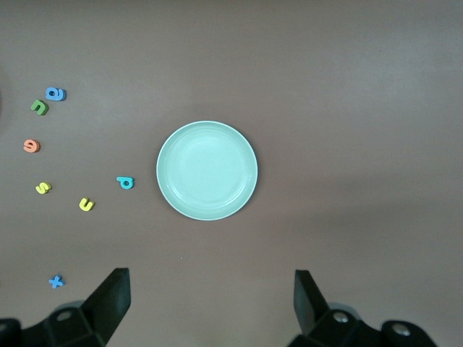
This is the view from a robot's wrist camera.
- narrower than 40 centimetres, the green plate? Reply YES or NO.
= YES.
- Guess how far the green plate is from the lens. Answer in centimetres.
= 57.3
